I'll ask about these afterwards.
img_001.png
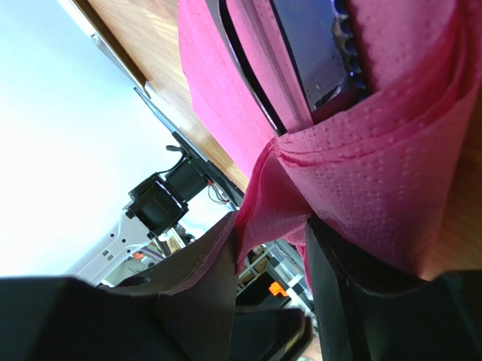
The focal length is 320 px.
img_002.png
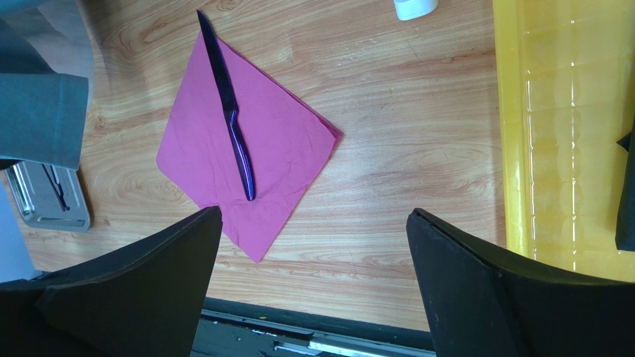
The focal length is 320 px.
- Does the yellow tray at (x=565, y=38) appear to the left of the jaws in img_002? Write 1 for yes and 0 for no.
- 0
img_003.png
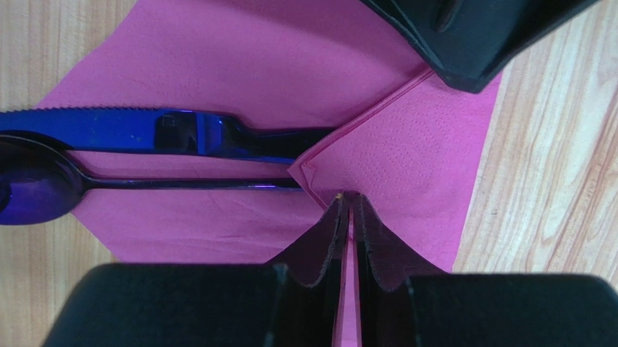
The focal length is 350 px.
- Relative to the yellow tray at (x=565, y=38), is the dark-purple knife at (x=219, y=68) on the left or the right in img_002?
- Left.
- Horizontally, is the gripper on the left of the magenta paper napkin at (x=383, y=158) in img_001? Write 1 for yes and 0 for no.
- 1
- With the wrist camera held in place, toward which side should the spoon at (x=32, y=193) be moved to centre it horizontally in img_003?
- Right.
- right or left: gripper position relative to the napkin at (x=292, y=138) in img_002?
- Right.
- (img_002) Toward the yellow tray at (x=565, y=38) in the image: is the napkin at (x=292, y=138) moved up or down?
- Up.
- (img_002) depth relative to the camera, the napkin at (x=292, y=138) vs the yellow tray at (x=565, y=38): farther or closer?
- Farther.
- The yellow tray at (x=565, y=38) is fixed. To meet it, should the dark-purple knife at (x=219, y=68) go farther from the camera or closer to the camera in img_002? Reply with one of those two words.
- Closer.
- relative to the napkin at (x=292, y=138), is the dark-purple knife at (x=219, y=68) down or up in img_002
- Up.
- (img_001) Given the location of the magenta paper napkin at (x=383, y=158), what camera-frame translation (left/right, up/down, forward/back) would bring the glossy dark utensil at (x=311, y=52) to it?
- 13 mm to the right, 20 mm down, 1 mm back.
